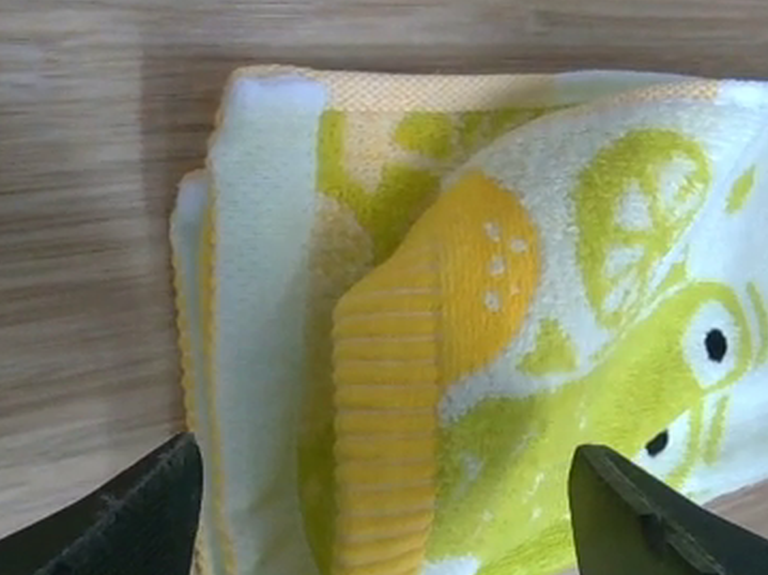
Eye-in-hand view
Prompt: The towel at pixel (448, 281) sits on which side of the fingers, left or right? Return JSON.
Response: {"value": "right"}

Prompt: What forward advance puts the fingertips level with the towel? (Unit: centimeters) Return JSON.
Response: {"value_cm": 2.2}

